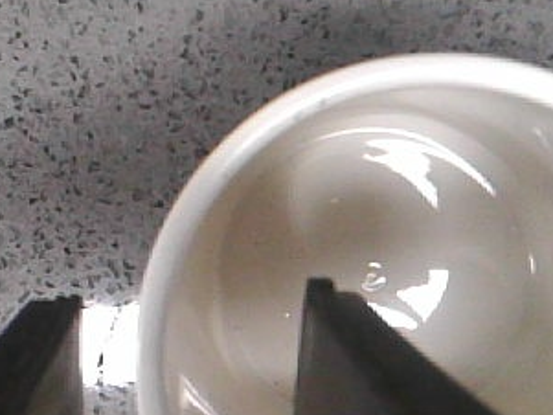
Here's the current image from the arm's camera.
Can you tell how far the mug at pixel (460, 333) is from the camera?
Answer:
9.0 inches
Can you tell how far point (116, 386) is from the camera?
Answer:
9.1 inches
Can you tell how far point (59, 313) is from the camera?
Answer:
4.4 inches
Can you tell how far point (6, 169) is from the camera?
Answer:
8.9 inches
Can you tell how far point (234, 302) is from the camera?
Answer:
9.0 inches
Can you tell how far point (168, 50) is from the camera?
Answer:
8.9 inches
